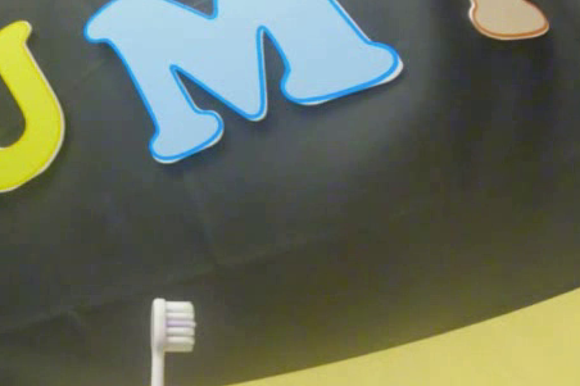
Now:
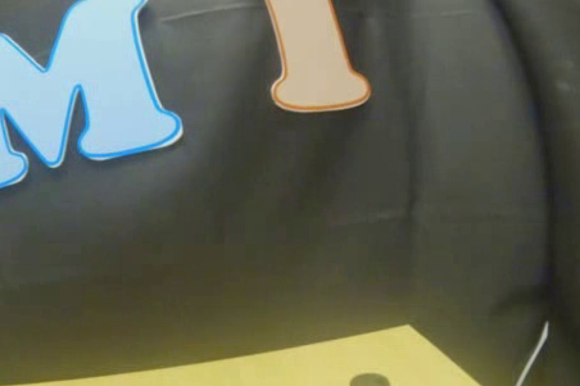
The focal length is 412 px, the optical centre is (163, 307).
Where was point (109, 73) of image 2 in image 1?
[293, 11]
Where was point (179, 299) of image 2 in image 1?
[427, 260]
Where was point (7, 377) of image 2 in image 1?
[225, 373]
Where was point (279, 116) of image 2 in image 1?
[486, 44]
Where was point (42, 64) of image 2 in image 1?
[207, 12]
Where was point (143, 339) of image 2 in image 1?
[389, 311]
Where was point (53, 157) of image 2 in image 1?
[253, 108]
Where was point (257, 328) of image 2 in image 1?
[507, 287]
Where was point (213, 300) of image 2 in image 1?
[463, 258]
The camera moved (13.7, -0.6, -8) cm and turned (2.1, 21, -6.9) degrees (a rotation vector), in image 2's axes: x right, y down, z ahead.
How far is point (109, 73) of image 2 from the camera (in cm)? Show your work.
In image 1: (293, 11)
Lens distortion: too large to triangulate
Depth by eye ≈ 49.8 cm
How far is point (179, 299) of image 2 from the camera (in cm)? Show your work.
In image 1: (427, 260)
Lens distortion: too large to triangulate
Depth by eye ≈ 62.6 cm
